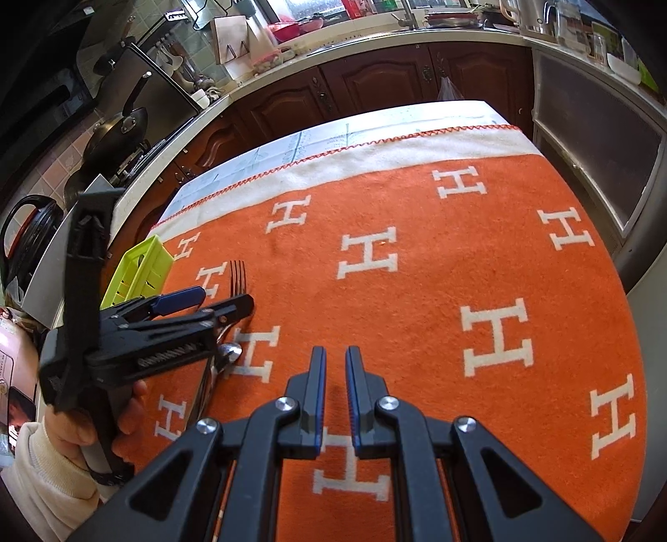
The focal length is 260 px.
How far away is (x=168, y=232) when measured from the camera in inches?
14.79

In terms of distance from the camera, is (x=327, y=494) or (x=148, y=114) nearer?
(x=327, y=494)

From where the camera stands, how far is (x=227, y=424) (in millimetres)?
72

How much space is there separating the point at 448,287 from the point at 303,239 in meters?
0.133

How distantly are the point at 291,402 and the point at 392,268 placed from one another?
0.127 meters

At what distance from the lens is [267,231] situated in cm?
25.7

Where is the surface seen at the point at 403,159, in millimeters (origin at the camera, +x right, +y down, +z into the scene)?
(75, -139, 246)

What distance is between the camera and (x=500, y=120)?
245 millimetres

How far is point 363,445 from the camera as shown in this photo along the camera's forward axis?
0.066 m

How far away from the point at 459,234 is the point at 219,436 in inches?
7.61

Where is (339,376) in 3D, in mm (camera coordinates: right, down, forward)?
(4, 56, 154)

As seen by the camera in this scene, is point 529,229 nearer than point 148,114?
Yes

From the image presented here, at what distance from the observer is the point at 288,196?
0.277 meters

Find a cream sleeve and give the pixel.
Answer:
(45, 479)

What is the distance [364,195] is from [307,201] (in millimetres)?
62

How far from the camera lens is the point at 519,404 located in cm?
10.4

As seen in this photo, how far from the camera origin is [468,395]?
0.394 feet

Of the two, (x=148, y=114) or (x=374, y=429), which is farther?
(x=148, y=114)
